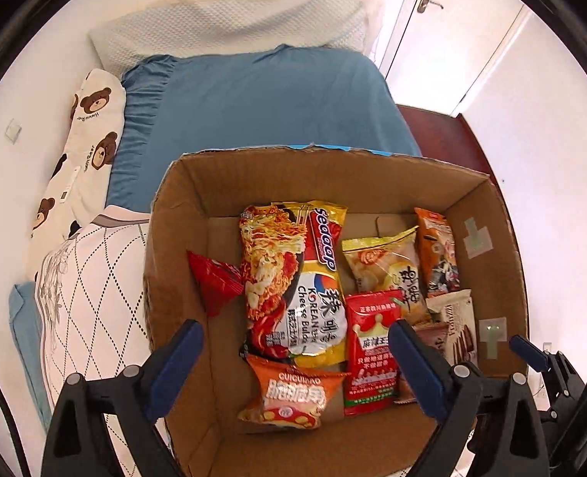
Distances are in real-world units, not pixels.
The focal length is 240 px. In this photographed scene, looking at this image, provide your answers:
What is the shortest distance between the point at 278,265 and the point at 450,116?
2264mm

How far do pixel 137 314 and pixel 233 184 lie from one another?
17.6 centimetres

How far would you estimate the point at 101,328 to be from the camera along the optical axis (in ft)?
0.659

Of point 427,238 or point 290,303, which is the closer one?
point 290,303

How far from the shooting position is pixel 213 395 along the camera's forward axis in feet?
0.601

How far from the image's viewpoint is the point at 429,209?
0.919 ft

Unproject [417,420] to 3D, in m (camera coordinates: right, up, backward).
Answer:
(0.120, -0.174, -0.153)

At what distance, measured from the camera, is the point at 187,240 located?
0.187 meters

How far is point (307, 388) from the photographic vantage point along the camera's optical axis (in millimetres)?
157

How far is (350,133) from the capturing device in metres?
0.761

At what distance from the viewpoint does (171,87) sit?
2.713 feet

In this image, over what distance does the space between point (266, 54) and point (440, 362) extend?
1.319m

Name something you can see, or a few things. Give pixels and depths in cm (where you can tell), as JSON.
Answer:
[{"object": "bear-print pillow", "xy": [85, 145]}, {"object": "small red packet", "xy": [215, 279], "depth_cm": 17.9}, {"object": "blue bedsheet", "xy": [262, 107], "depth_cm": 79.9}, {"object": "cardboard box", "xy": [177, 269], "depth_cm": 16.4}, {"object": "quilted cover", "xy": [97, 292], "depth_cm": 21.1}, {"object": "yellow noodle pack", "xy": [293, 276], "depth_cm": 20.3}]

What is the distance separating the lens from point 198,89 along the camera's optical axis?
0.828m

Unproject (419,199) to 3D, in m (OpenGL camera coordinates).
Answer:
(0.151, 0.049, -0.252)

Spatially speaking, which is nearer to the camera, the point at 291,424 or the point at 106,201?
the point at 291,424

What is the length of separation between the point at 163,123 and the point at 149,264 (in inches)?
36.17

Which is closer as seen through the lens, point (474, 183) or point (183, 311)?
point (183, 311)
